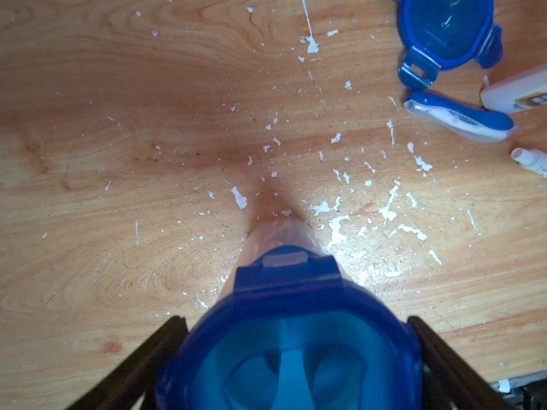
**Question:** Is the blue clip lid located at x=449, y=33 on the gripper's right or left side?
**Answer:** right

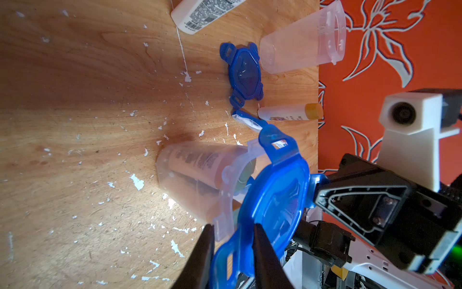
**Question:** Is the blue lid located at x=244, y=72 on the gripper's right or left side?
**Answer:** right

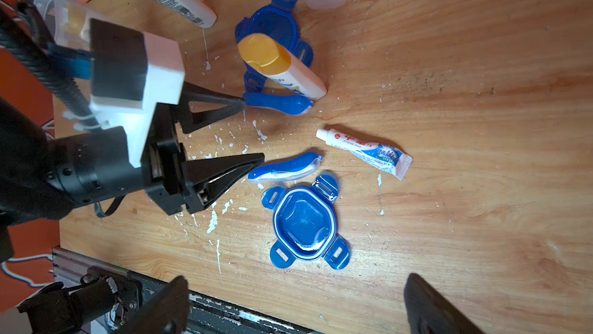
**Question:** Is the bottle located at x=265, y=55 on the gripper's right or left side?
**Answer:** left

